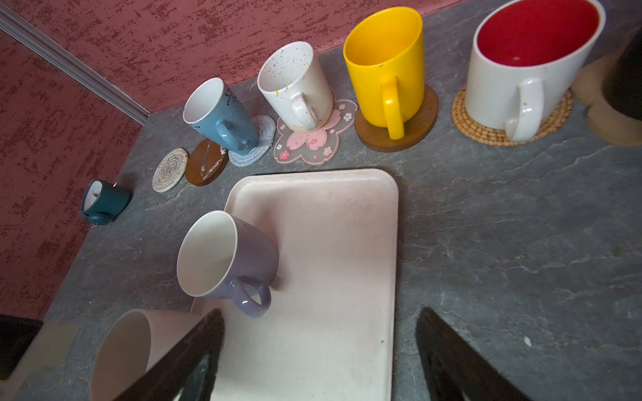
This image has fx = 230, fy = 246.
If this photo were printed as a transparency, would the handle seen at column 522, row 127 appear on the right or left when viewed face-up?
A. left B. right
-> B
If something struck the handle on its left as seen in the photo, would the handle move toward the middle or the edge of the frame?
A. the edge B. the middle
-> A
